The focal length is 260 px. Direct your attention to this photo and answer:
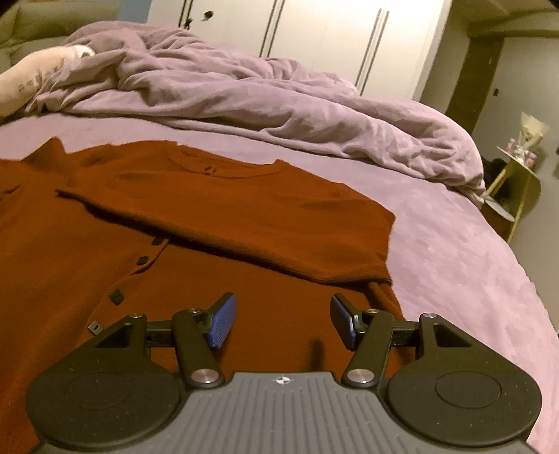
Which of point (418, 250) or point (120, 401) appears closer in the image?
point (120, 401)

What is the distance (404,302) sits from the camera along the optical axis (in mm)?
229

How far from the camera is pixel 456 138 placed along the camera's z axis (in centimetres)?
57.7

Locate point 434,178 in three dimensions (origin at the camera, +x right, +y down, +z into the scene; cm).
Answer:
(38.9, -12.5, 57.3)

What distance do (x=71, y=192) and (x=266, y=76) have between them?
0.778 metres

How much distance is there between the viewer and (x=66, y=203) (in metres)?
0.223

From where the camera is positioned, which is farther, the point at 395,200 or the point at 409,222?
the point at 395,200

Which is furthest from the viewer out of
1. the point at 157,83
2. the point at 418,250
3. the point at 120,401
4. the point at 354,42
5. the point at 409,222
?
the point at 354,42

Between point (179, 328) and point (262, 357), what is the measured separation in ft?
0.302

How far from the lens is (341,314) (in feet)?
0.355

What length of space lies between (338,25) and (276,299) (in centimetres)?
214.9

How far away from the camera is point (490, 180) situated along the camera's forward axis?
1.592m

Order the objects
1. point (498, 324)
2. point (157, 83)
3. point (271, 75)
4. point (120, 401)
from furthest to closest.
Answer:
point (271, 75) > point (157, 83) > point (498, 324) > point (120, 401)

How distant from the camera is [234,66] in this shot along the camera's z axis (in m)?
0.736

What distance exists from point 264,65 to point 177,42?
35.4cm

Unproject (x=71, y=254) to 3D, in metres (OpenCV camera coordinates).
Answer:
(-0.176, 0.021, 0.170)

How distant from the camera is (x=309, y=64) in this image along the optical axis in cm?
178.0

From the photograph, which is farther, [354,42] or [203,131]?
[354,42]

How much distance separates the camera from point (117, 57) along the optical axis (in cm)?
49.1

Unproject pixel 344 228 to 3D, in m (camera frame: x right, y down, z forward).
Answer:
(0.077, 0.002, 0.305)

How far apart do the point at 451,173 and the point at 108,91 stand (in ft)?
3.015

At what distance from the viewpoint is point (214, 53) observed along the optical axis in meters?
0.739

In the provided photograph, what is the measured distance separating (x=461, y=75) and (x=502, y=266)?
3.877 m
